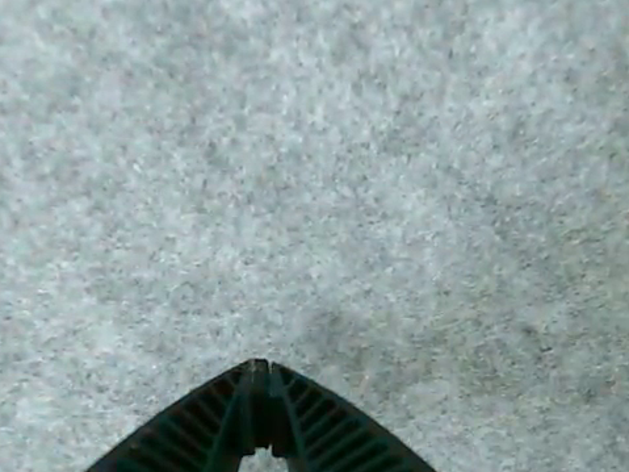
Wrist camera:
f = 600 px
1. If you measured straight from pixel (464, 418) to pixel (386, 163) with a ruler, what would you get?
Approximately 6.9 centimetres
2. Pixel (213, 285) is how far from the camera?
Approximately 14.0 centimetres
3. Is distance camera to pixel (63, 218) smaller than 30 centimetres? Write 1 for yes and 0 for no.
1
